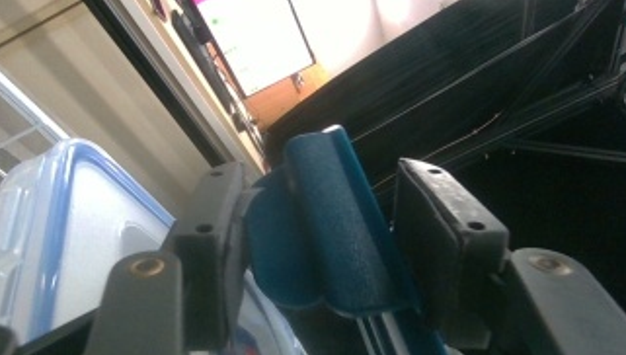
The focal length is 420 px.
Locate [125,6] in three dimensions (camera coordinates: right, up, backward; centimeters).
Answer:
(-51.6, 47.0, -111.7)

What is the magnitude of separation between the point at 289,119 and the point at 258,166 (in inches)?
18.03

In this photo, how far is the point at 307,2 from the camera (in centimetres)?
362.5

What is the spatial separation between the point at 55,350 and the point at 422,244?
0.226ft

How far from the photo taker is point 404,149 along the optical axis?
4.910 ft

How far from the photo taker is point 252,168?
172.7 cm

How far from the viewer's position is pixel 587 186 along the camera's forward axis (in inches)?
56.16

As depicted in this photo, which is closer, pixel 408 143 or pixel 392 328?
pixel 392 328

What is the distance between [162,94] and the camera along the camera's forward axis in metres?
0.995

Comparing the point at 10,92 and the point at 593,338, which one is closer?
the point at 593,338

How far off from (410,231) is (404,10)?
12.426 ft

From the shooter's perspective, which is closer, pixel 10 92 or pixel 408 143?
pixel 10 92

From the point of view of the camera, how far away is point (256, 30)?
1691 millimetres

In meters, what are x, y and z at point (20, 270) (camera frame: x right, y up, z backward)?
(-0.063, -0.020, -0.086)

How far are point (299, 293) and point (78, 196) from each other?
0.068 m

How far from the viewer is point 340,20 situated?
3617mm

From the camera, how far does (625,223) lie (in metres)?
1.367

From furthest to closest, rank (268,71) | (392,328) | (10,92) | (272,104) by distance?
(272,104), (268,71), (10,92), (392,328)

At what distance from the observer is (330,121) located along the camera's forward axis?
2088 mm

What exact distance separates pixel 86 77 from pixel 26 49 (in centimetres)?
18.7

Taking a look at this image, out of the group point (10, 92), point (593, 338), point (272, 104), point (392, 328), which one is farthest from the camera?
point (272, 104)

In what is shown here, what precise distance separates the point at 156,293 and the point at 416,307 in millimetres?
55

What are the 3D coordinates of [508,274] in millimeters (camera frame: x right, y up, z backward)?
(33, -16, -74)
